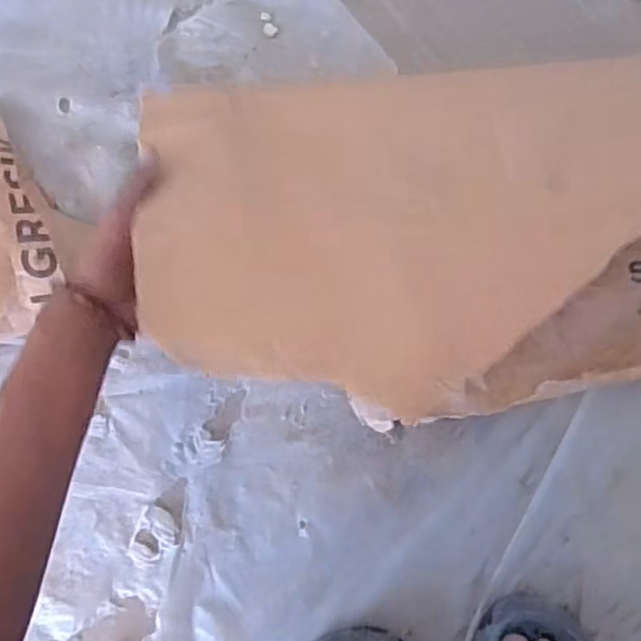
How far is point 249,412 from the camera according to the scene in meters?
0.552

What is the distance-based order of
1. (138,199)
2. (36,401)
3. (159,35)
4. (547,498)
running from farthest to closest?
(159,35), (547,498), (138,199), (36,401)

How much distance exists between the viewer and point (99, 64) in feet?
1.953

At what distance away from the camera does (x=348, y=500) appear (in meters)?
0.537

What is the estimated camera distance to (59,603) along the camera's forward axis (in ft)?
1.801

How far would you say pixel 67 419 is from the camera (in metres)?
0.426

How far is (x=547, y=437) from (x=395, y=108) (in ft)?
1.014

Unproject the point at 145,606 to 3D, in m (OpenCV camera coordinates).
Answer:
(-0.140, 0.235, 0.537)

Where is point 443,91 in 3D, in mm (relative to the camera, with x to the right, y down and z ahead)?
(104, -190, 499)

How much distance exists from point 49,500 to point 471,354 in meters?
0.283

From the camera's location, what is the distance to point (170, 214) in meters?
0.433

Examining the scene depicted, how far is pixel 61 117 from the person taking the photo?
0.591m

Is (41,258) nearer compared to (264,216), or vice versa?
(264,216)

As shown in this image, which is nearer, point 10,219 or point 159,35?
point 10,219

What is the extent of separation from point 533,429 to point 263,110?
1.159 ft

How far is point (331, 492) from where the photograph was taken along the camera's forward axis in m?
0.538

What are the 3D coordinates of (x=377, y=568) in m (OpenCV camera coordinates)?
(0.052, 0.213, 0.529)

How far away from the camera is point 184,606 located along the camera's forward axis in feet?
1.765

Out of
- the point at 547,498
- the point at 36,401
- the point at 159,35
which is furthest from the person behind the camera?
the point at 159,35

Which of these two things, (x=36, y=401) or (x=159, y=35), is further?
(x=159, y=35)

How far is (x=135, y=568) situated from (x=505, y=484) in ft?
1.051

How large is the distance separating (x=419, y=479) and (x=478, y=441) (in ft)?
0.205

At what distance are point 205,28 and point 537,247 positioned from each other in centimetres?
37.2
